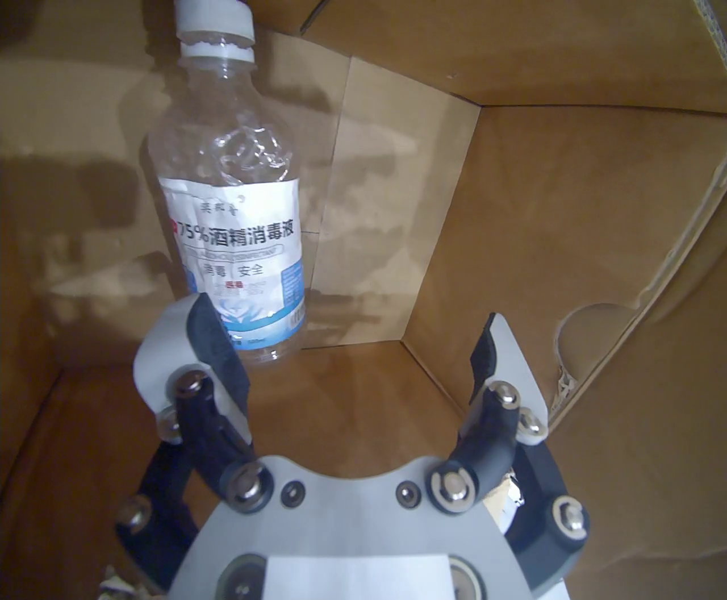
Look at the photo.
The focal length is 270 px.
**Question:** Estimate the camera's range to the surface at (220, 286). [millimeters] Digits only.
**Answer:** 143

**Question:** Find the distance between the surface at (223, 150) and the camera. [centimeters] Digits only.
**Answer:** 11.5

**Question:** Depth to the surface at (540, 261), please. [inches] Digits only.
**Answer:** 6.8

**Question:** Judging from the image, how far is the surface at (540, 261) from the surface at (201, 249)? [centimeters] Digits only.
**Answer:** 20.1

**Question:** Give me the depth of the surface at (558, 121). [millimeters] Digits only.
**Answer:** 157

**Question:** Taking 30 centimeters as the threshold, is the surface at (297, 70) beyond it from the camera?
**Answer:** No.

